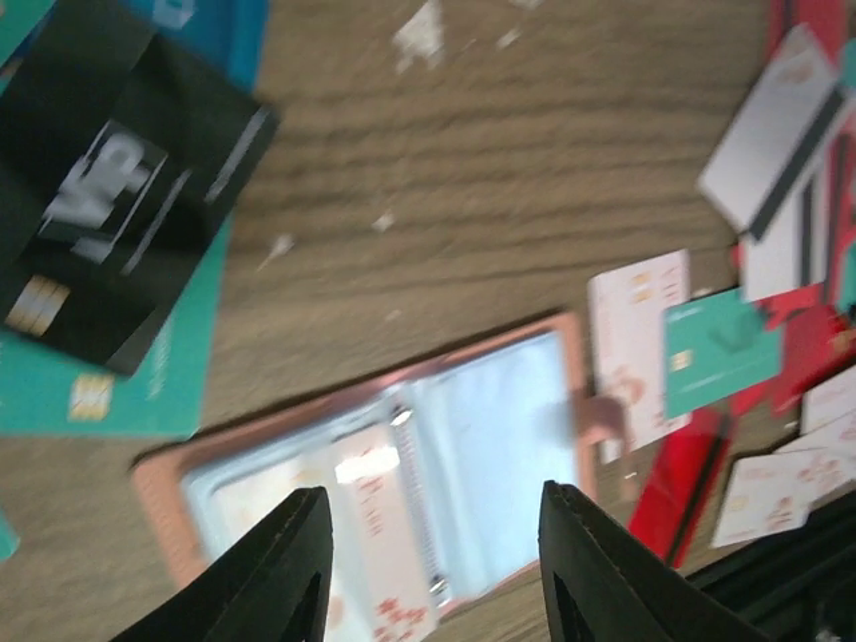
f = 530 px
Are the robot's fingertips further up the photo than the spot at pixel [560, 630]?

Yes.

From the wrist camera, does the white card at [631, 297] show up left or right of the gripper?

The lateral correction needed for the white card at [631, 297] is to the right.

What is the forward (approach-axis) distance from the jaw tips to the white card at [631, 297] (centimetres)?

Only counting the approach direction, the white card at [631, 297] is forward of the fingertip plane by 13.3 centimeters.

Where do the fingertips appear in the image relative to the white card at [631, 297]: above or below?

In the image, the fingertips are below the white card at [631, 297].

